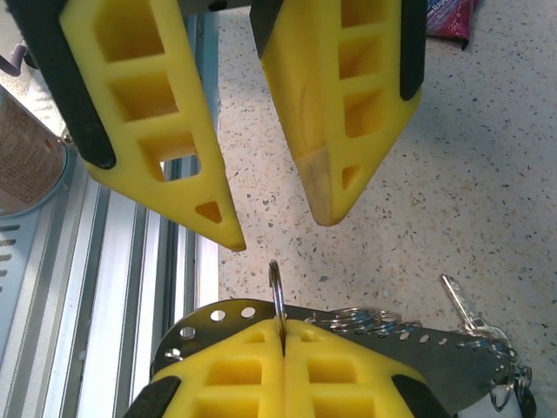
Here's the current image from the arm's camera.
Question: Need depth of the surface at (x=170, y=266) from the camera. (in inches) Roughly is fine.
Answer: 9

Question: How much distance separates the camera from the surface at (x=366, y=128) in inches? Roughly is fine.
Answer: 3

Question: depth of the surface at (x=120, y=391)
(in inches) Roughly is fine.
Answer: 7

Question: Compute the depth of the surface at (x=164, y=252) in camera coordinates. (in inches) Roughly is fine.
Answer: 9

Question: Looking at this photo, would you say the surface at (x=88, y=157) is nearer to the camera than the surface at (x=388, y=280)? True or false?
Answer: True.

Question: Could you estimate how far the surface at (x=233, y=344) is from the camera in inches? Roughly is fine.
Answer: 3

Question: Estimate how far the surface at (x=233, y=344) lies from the surface at (x=120, y=391) in the physical scene. (in inches) Roughly is fine.
Answer: 6

